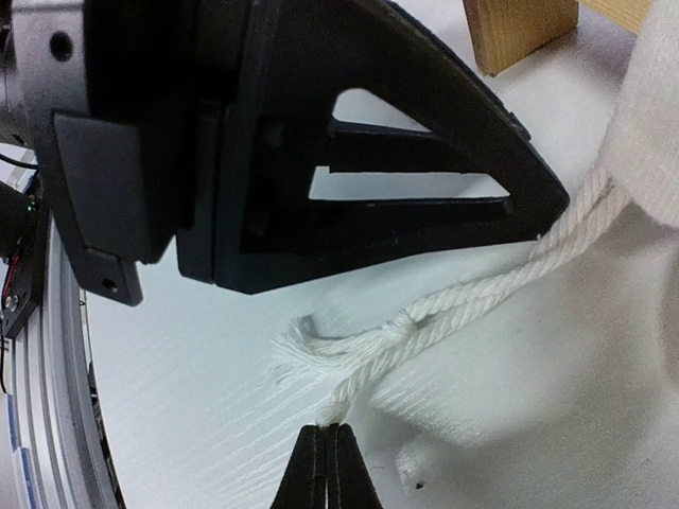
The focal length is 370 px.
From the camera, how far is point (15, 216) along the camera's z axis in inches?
9.08

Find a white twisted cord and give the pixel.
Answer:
(456, 308)

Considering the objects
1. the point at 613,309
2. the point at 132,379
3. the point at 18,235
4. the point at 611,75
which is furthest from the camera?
the point at 18,235

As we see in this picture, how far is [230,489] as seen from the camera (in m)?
0.111

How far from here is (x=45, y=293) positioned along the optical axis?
208 mm

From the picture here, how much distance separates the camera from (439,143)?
109mm

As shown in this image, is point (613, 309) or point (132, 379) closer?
point (613, 309)

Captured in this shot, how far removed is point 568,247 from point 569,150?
4.1cm

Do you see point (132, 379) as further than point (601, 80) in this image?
Yes

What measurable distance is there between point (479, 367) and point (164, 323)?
0.134 metres

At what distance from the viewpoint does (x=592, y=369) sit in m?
0.080

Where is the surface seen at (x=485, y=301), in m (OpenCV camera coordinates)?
(0.044, 0.013, 0.099)

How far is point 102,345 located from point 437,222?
0.187m

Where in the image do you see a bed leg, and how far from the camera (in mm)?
[519, 32], 116 mm

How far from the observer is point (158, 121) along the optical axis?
0.154ft

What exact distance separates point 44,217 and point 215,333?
24.2 cm

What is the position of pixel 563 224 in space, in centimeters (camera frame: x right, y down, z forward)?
(6.6, -0.9, 9.0)

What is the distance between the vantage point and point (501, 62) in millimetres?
127

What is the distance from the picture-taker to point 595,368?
0.080 meters
